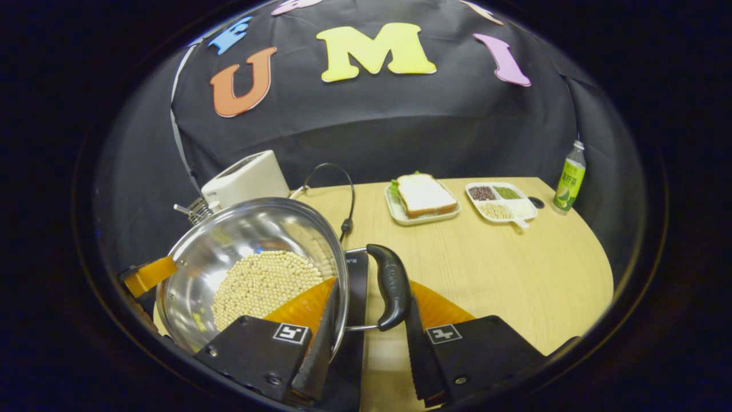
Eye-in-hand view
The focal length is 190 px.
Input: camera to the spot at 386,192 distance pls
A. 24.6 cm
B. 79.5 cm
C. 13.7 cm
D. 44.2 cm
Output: D
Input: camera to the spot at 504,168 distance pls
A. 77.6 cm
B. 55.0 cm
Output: B
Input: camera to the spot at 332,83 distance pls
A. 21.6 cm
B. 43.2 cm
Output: B
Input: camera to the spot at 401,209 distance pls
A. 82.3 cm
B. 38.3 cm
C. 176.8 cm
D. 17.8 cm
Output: B
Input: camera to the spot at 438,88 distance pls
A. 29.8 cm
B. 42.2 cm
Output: B
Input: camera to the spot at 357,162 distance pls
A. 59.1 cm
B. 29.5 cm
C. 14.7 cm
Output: A
